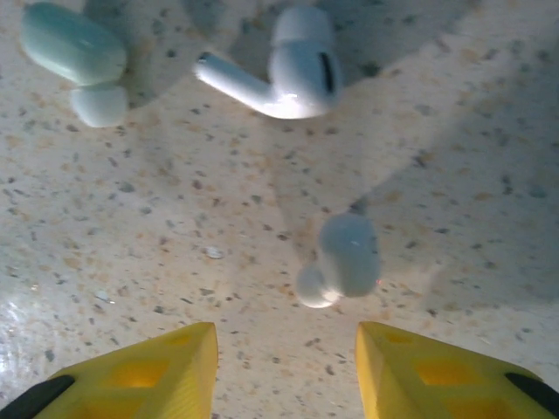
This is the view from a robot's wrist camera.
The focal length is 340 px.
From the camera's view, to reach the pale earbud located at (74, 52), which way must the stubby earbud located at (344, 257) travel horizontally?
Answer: left
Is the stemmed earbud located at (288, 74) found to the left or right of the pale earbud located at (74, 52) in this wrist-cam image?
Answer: right
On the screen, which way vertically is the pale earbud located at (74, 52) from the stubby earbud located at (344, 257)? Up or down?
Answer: up
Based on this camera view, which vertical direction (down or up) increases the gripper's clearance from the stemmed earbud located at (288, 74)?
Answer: down
